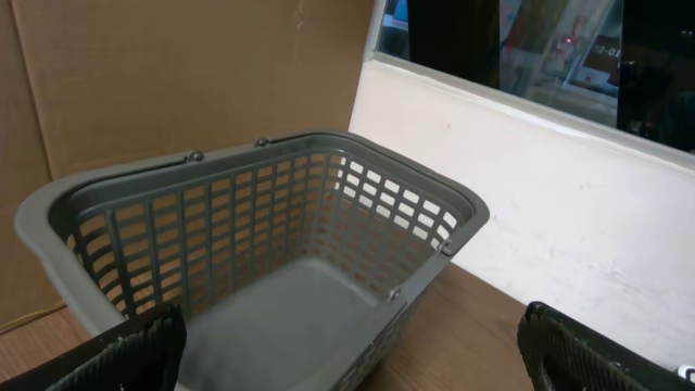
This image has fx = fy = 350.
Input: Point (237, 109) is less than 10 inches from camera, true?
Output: no
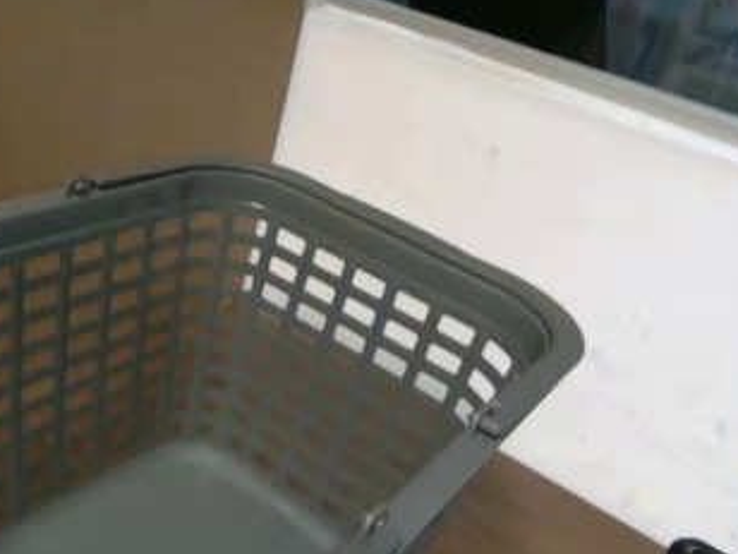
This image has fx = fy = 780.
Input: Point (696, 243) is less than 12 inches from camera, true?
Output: no
